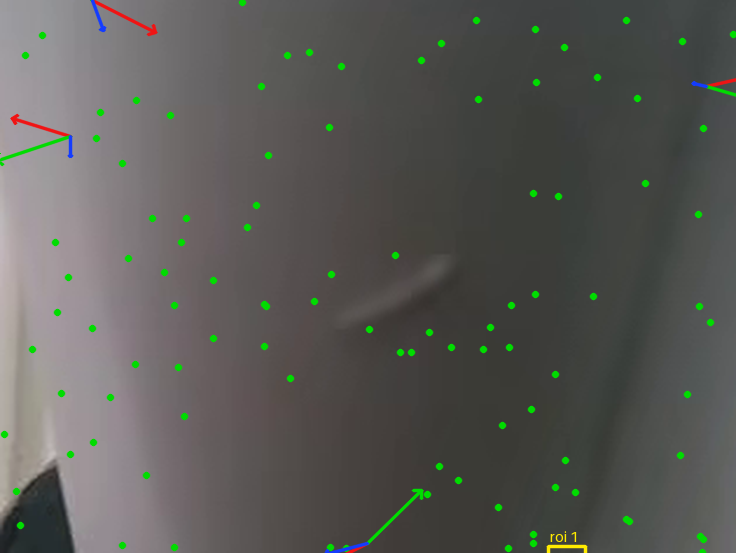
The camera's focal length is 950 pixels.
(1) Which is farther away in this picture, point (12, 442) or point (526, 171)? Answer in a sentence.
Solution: Point (12, 442) is more distant.
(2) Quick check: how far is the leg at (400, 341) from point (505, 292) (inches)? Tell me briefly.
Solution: Approximately 0.2 inches.
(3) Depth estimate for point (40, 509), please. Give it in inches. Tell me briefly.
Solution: Roughly 2.7 inches from the viewpoint.
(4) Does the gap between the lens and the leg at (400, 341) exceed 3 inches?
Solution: No
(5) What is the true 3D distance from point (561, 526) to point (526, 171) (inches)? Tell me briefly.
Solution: About 0.8 inches apart.
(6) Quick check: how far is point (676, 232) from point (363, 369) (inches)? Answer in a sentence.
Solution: It comes to 0.7 inches.
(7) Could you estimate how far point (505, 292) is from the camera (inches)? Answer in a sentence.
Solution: It's about 1.9 inches away.
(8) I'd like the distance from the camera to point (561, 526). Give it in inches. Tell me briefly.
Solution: Maybe 2.2 inches.
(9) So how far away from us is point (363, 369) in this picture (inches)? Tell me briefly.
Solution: Maybe 2.0 inches.
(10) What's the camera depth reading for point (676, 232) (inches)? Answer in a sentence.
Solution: It's roughly 1.9 inches from the lens.
